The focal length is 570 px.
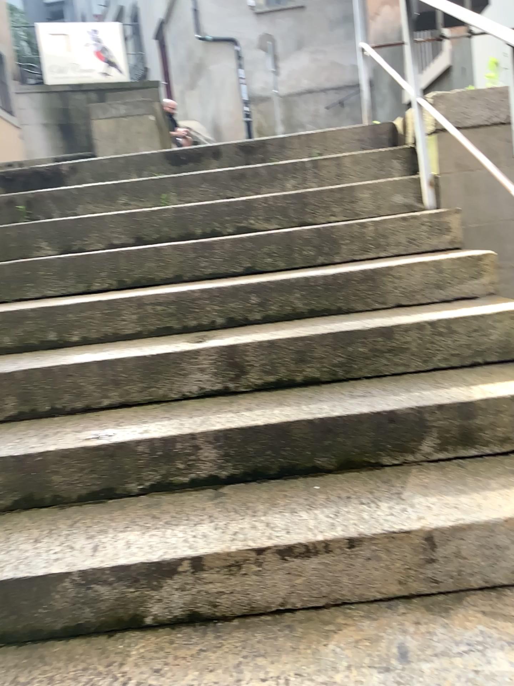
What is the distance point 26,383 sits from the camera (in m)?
1.81

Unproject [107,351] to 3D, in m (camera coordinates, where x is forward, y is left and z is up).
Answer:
(1.88, 0.49, -0.05)

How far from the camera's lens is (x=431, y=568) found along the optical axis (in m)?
1.26

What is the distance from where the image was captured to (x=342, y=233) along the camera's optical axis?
95.0 inches

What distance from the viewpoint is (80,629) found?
127 cm

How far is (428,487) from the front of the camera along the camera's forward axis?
1.39 m

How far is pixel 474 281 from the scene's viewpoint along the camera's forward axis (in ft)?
6.95

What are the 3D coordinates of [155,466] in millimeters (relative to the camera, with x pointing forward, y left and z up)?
(1536, 271, -353)

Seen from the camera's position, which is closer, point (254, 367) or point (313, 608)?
point (313, 608)

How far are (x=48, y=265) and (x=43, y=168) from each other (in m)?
1.16

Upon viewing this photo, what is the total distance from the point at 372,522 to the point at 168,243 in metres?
1.57

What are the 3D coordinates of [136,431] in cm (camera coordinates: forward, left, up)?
(156, 33, -26)

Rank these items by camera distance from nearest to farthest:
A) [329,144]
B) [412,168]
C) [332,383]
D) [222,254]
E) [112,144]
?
[332,383], [222,254], [412,168], [329,144], [112,144]

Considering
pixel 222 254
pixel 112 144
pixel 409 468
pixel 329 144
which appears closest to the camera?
pixel 409 468

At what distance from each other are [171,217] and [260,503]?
164 centimetres

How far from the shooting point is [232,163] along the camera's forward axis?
3.14 m

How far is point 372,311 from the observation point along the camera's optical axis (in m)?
2.06

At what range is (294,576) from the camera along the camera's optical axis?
126cm

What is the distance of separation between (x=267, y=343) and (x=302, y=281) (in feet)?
1.26

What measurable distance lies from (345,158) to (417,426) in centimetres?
179

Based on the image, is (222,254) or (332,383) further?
(222,254)

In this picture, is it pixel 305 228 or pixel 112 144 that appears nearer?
pixel 305 228

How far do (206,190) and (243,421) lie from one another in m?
1.66
